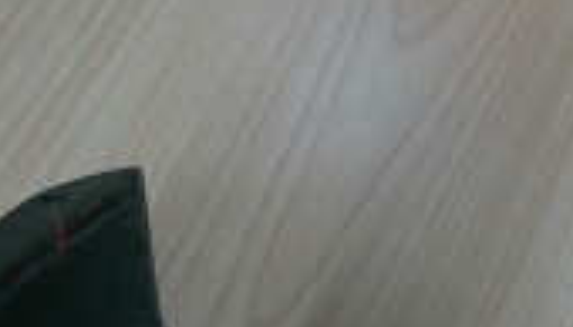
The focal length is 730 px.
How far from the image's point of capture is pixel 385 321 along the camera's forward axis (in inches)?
4.60

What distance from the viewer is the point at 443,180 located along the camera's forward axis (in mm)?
124

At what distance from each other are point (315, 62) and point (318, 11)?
0.039 feet

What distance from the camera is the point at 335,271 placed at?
0.123 m

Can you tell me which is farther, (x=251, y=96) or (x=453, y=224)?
(x=251, y=96)

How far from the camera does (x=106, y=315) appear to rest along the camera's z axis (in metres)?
0.090

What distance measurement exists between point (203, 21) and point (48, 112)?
0.112ft

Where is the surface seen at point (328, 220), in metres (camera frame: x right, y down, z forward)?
(0.008, 0.010, 0.127)

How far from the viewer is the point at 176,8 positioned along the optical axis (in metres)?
0.156

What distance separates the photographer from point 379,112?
13.3 centimetres

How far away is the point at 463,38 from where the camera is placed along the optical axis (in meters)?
0.136

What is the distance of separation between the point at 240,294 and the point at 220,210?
1.6 centimetres

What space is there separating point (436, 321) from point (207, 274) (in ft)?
0.131

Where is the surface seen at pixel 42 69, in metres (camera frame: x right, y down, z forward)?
(-0.047, -0.019, 0.158)

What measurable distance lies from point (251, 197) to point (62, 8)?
2.47 inches

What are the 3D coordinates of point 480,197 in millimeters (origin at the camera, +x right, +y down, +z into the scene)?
(33, 6, 121)

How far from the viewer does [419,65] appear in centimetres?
13.5

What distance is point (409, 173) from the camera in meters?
0.127

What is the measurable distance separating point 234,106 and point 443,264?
5.0 centimetres
